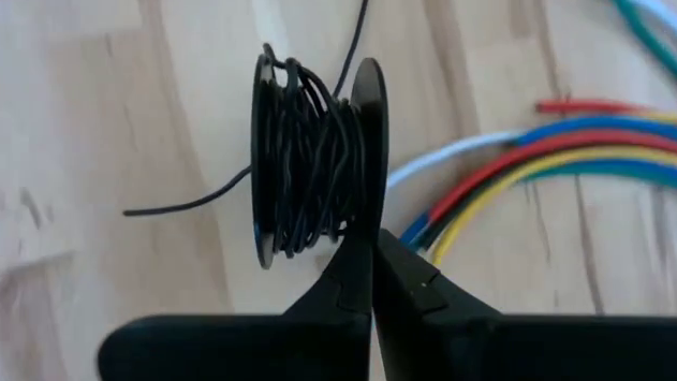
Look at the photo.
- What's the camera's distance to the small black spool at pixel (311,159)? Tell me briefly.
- The depth of the small black spool at pixel (311,159) is 10.3 cm.
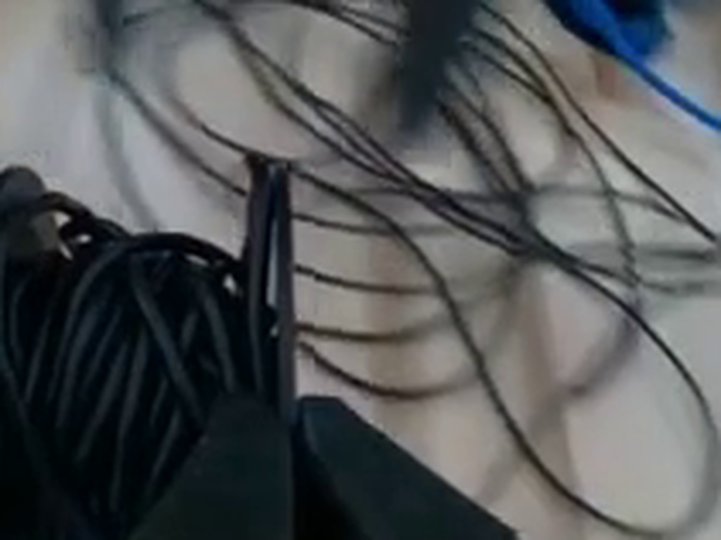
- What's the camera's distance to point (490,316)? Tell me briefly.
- The depth of point (490,316) is 35.6 cm.
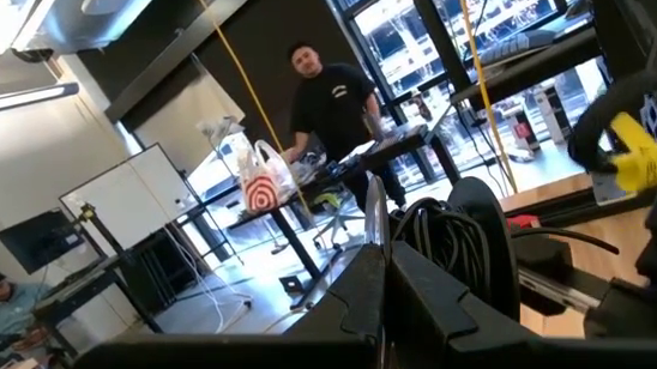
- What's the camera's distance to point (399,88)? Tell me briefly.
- The depth of point (399,88) is 338.8 cm.
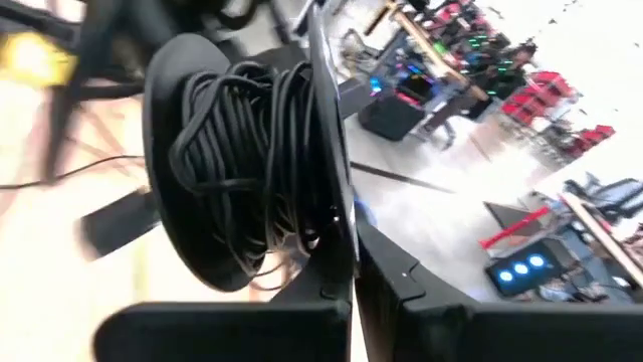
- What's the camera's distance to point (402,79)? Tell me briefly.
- The depth of point (402,79) is 313.5 cm.
